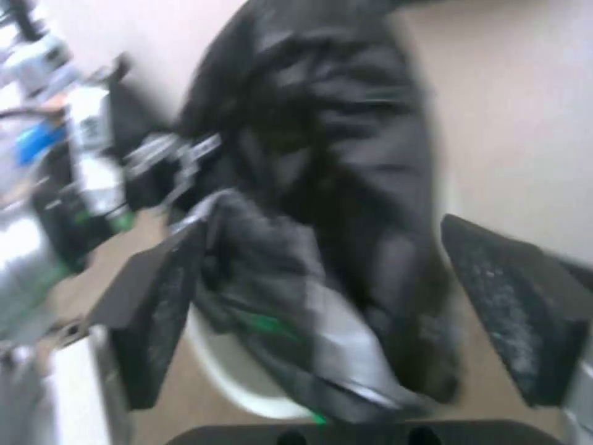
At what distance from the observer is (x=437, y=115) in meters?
0.526

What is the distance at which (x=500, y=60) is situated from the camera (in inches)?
16.59

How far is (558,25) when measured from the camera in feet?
1.197

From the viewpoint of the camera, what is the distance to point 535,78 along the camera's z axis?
40.7cm

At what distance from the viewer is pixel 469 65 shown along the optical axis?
1.477ft

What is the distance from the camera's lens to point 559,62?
1.253 feet

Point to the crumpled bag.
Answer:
(320, 217)

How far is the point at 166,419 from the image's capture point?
0.648 m
